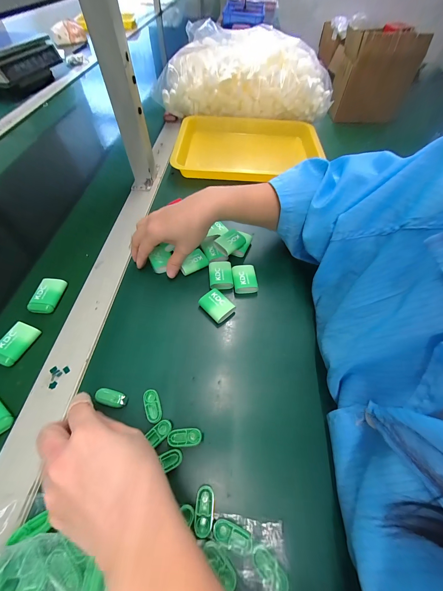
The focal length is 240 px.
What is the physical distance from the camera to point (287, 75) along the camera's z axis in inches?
21.70

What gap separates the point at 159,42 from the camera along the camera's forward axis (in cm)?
169.8

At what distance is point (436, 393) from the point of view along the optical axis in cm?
18.6

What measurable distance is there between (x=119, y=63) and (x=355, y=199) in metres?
0.387

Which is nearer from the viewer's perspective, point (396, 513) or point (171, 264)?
point (396, 513)

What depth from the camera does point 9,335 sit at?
0.969 feet

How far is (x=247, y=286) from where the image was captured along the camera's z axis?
1.118 feet

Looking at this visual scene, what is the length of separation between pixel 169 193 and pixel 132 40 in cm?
161.6

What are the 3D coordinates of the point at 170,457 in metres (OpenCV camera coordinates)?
(-0.050, 0.160, 0.232)

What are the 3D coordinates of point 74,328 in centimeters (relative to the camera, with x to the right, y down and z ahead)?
(-19.4, 4.4, 30.9)

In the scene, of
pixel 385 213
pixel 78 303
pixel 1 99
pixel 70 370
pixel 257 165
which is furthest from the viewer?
pixel 1 99

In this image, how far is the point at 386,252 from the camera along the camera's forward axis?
224 millimetres

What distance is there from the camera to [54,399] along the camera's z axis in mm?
265

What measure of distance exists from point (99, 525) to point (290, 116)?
32.21 inches

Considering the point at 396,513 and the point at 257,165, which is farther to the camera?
the point at 257,165

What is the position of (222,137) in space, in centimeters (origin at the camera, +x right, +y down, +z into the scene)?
(0.3, -43.1, 64.2)

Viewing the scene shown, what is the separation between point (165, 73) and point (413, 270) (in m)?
0.665

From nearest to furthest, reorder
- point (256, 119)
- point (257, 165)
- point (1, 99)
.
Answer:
point (256, 119)
point (257, 165)
point (1, 99)

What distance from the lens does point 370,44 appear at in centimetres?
179.1

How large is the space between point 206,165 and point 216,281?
0.487 meters

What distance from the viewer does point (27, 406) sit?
260 mm

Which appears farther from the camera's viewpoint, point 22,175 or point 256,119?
point 22,175

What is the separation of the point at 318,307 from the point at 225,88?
59.9 cm
